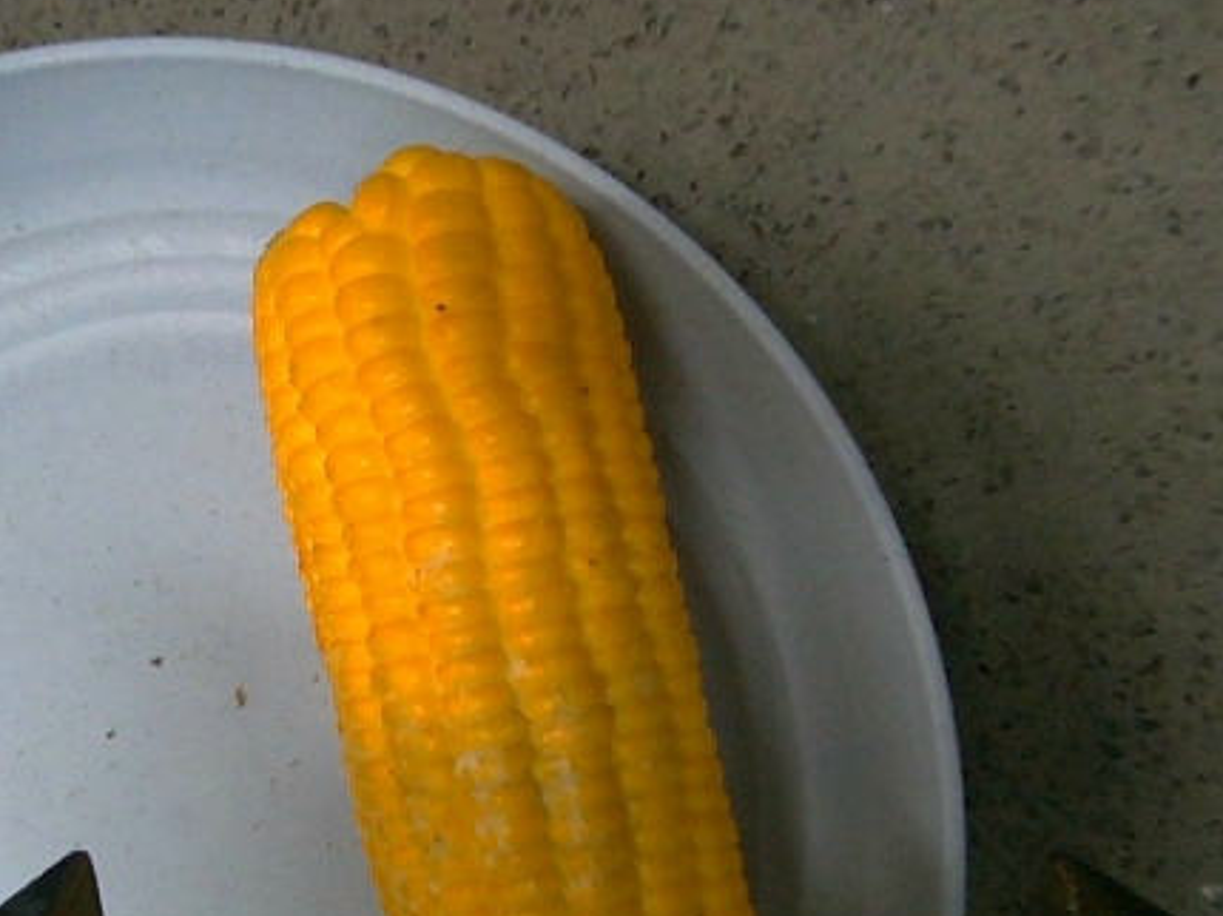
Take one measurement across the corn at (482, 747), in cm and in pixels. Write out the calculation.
Real size ≈ 4.3 cm
Edge pixels: (350, 778), (702, 697)
Size in the image = √((702 − 350)² + (778 − 697)²) = 361 px
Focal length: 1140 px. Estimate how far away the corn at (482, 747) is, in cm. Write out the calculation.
Distance from the camera = focal length × real size / size in the image = 1140 × 4.3 / 361 = 13.6 cm
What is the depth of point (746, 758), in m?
0.161
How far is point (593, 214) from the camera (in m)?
0.150
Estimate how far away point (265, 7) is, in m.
0.184
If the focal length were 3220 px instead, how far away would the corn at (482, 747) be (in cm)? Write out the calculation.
Distance from the camera = focal length × real size / size in the image = 3220 × 4.3 / 361 = 38.4 cm
